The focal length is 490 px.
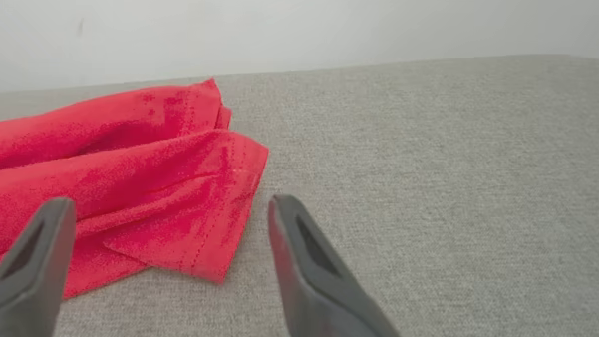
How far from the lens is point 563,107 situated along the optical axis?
0.34 meters

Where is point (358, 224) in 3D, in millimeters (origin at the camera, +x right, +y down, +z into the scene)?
(26, 26, 231)

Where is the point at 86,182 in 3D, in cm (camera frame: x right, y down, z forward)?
(-8.5, 0.5, 18.4)

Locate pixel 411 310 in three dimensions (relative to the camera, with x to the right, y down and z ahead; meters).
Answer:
(0.041, 0.054, 0.195)

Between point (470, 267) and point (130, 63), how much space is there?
41.5 cm

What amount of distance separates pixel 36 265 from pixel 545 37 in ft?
1.93

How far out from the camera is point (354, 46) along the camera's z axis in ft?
1.77

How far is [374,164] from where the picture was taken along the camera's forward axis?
27.3cm

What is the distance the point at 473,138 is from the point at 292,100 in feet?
0.36

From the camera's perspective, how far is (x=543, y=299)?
20.6 cm

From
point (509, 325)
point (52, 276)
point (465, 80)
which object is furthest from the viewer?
point (465, 80)

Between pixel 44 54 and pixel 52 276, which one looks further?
pixel 44 54

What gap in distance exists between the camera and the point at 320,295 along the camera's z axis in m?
0.09

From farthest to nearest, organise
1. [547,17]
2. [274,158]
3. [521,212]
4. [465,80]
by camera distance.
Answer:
1. [547,17]
2. [465,80]
3. [274,158]
4. [521,212]

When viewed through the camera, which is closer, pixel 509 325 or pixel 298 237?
pixel 298 237

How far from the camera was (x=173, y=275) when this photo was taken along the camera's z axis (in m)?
0.20

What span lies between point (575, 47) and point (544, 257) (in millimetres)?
428

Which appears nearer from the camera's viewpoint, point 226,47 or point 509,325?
point 509,325

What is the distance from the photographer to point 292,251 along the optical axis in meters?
0.10

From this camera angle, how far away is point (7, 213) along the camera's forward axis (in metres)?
0.17

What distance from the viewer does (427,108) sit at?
33.4cm

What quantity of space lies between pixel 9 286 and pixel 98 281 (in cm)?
11.9
